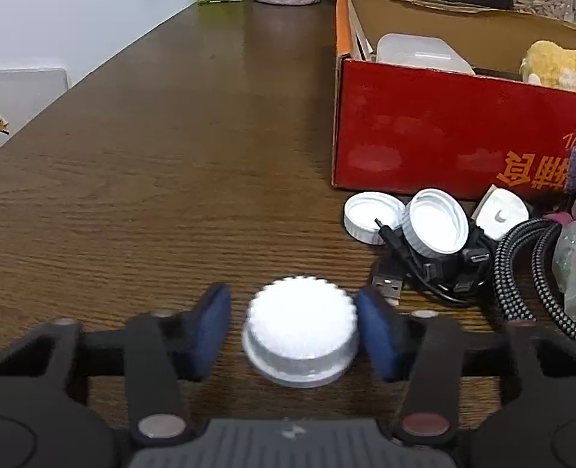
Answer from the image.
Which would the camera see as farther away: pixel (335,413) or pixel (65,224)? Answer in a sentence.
Pixel (65,224) is the more distant one.
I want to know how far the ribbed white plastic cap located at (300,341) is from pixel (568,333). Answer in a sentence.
That's roughly 100 millimeters.
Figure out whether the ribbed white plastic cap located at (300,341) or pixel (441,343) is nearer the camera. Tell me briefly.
Pixel (441,343), by the look of it.
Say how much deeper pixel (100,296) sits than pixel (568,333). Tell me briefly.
By about 39 millimeters.
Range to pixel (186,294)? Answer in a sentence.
It's 185 millimeters away.
